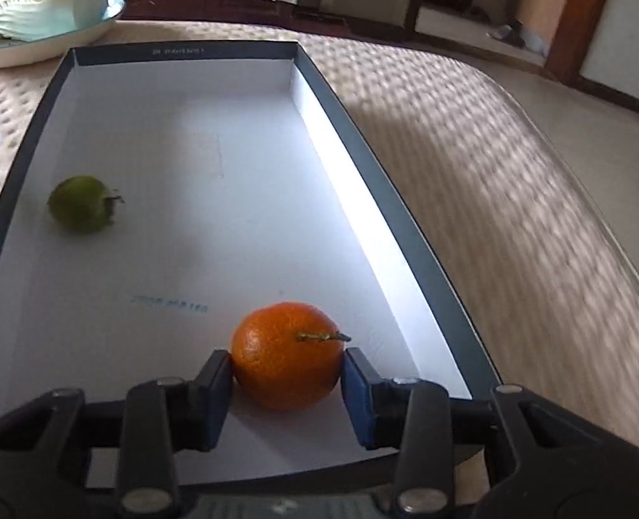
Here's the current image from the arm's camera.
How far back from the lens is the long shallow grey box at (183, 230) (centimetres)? 22.4
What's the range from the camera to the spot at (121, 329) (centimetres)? 17.7
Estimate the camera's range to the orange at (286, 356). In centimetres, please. 12.8
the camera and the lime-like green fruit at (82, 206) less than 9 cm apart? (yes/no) No.
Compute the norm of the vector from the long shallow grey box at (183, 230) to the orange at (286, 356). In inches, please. 4.7
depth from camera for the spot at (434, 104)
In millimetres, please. 395
